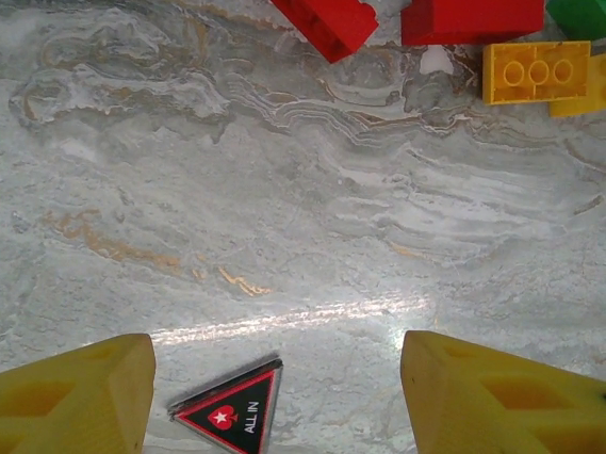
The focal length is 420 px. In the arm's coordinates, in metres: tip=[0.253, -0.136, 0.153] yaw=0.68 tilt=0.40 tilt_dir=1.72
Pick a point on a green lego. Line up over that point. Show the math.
Green lego: at (576, 6)
Spot straight below the gripper: (222, 237)
Offset right in the image: about 0.200 m
Offset up in the image: about 0.129 m
Image right, in the arm's axes = (cos(yaw), sin(yaw)) = (cos(0.68), sin(0.68)) = (0.778, 0.629)
Image up, in the arm's axes = (-sin(yaw), cos(yaw)) = (-0.629, 0.778)
Move = offset right * image right + offset up * image up = 0.200 * (0.778, 0.629) + 0.129 * (-0.629, 0.778) = (0.074, 0.226) m
Target = tip + move = (0.253, -0.136) + (0.074, 0.226) = (0.327, 0.090) m
Length of the move = sqrt(0.074^2 + 0.226^2) = 0.238 m
Lined up before the move (within 0.02 m)? 0.238 >= 0.02, so no
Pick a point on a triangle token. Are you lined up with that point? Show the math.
Triangle token: at (230, 414)
Spot straight below the gripper: (222, 237)
Offset right in the image: about 0.004 m
Offset up in the image: about -0.102 m
Image right, in the arm's axes = (cos(yaw), sin(yaw)) = (cos(0.68), sin(0.68)) = (0.778, 0.629)
Image up, in the arm's axes = (-sin(yaw), cos(yaw)) = (-0.629, 0.778)
Move = offset right * image right + offset up * image up = 0.004 * (0.778, 0.629) + (-0.102) * (-0.629, 0.778) = (0.067, -0.077) m
Target = tip + move = (0.253, -0.136) + (0.067, -0.077) = (0.320, -0.213) m
Length of the move = sqrt(0.067^2 + (-0.077)^2) = 0.102 m
Lined up (within 0.02 m)? 0.102 >= 0.02, so no
